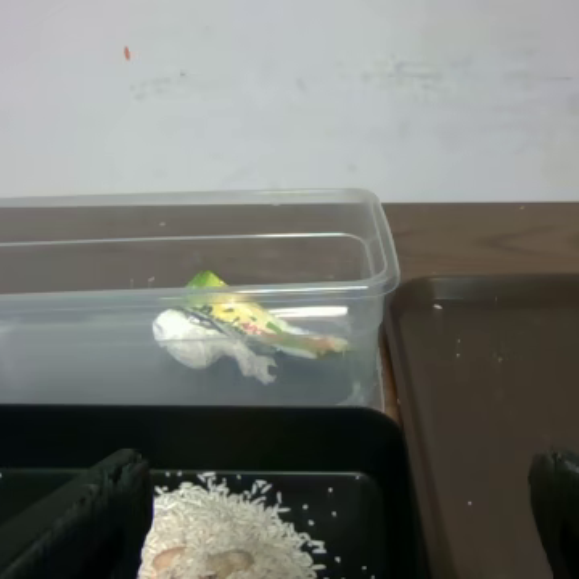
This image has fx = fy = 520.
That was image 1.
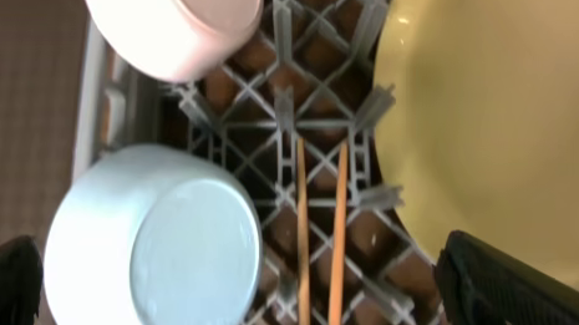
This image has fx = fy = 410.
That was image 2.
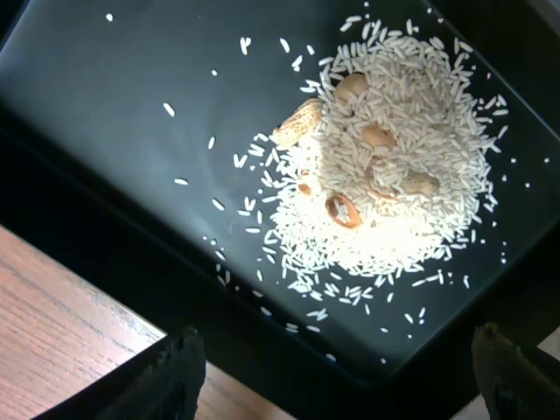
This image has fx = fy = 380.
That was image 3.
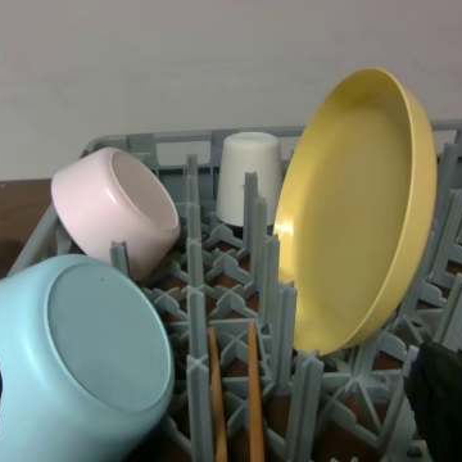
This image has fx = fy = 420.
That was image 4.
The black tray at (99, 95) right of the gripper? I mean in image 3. nope
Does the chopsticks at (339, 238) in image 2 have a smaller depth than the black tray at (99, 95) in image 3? nope
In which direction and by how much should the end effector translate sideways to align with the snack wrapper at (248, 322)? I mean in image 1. 4.7 centimetres left
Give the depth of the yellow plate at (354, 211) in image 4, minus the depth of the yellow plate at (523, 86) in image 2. 10.1 centimetres
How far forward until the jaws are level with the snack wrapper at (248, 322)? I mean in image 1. 17.1 centimetres
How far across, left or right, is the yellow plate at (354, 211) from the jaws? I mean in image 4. 10.9 centimetres right
